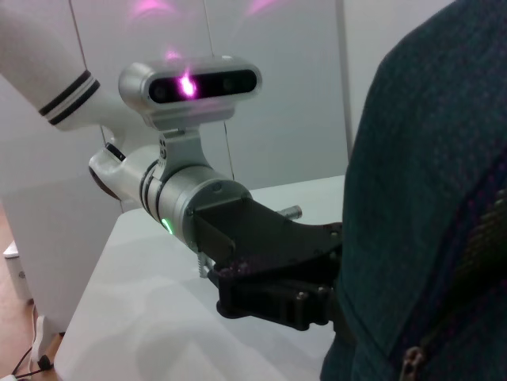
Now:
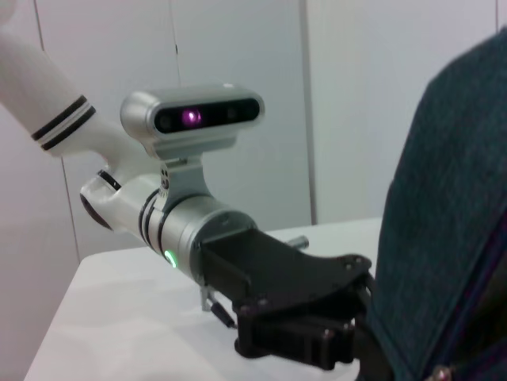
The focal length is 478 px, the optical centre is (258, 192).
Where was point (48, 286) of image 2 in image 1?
[94, 237]
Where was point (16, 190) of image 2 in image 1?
[55, 147]
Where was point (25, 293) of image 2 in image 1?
[73, 244]
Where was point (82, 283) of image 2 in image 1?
[112, 241]
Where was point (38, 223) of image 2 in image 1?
[79, 178]
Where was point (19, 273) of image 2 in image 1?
[65, 226]
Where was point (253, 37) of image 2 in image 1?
out of view
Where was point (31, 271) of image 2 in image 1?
[76, 223]
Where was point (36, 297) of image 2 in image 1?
[84, 248]
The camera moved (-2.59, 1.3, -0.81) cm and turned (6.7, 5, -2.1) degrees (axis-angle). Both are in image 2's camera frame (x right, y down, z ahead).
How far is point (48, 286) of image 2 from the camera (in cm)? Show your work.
In image 1: (94, 237)
Lens distortion: small
With the camera's turn undone = (94, 237) rotated by (-6.7, -5, 2.1) degrees = (40, 290)
Disparity in x = 40 - 48 = -8 px, too small to triangulate
Depth by eye ≈ 146.6 cm
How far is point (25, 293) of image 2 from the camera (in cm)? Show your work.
In image 1: (73, 244)
Lens distortion: small
With the camera's turn undone = (73, 244) rotated by (-6.7, -5, 2.1) degrees = (16, 297)
Disparity in x = 16 - 25 = -9 px, too small to triangulate
Depth by eye ≈ 147.0 cm
